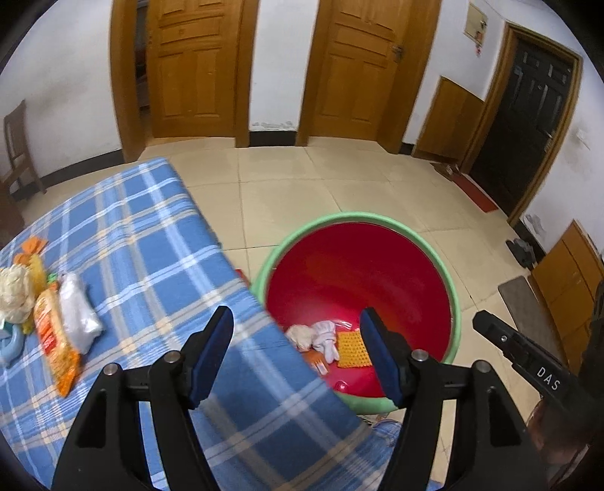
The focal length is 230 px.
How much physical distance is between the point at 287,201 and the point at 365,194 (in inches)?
19.30

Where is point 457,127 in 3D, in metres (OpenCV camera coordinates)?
(1.607, -1.241, 1.705)

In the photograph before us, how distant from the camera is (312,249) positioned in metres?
0.319

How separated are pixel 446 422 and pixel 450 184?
1.908 meters

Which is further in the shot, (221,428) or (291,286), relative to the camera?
(291,286)

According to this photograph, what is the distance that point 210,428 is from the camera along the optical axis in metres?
0.111

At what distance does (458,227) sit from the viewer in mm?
1295

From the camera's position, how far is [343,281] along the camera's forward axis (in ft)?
1.287

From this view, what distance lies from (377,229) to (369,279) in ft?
0.342

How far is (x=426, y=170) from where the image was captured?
1817 millimetres

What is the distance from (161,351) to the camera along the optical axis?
14.0cm

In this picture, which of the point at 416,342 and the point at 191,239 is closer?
the point at 191,239

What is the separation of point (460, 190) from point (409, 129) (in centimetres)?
72.8

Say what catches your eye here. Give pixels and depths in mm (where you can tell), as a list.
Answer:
- white wad (15, 293)
- blue plaid table (151, 249): 201 mm
- orange snack wrapper (53, 336)
- yellow knitted square (353, 349): 414 mm
- clear plastic bag (77, 314)
- beige wad (300, 334): 394 mm

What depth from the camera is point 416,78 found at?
4.359ft

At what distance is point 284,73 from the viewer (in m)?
1.201

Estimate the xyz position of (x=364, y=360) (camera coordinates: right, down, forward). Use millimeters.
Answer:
(125, 211, 396)

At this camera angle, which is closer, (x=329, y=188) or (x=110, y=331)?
(x=110, y=331)
